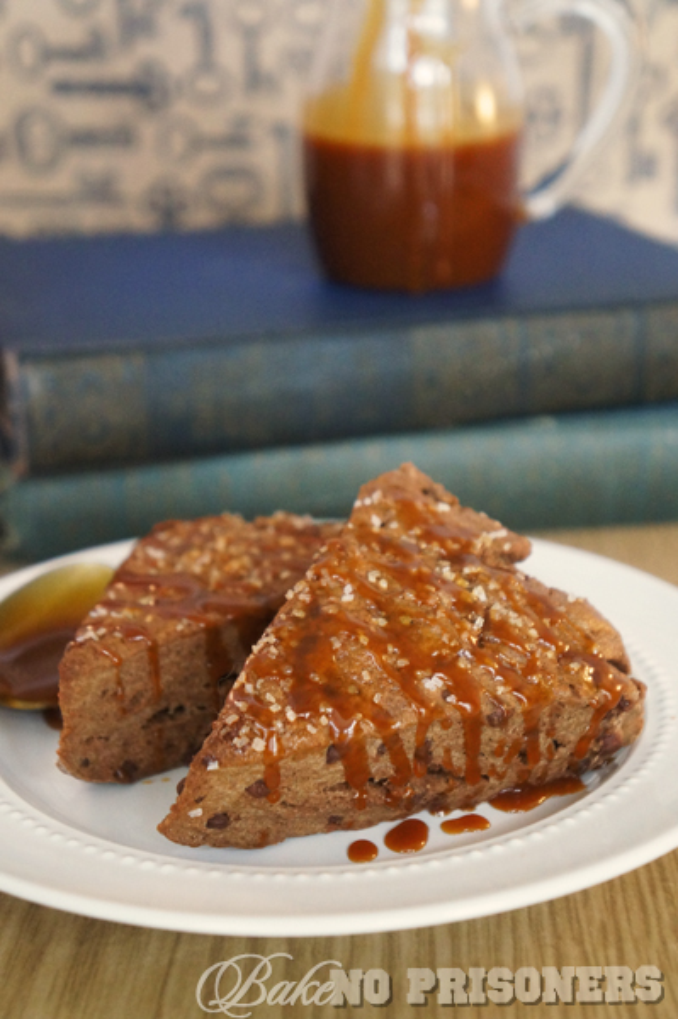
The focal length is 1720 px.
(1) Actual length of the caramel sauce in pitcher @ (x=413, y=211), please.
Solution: ~2.5 in
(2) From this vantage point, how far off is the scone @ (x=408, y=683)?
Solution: ~14.2 in
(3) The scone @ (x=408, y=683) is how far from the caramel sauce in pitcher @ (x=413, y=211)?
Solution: ~7.6 in
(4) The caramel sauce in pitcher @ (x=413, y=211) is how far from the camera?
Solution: ~20.0 in
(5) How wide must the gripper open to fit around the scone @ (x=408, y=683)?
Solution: ~2.5 in
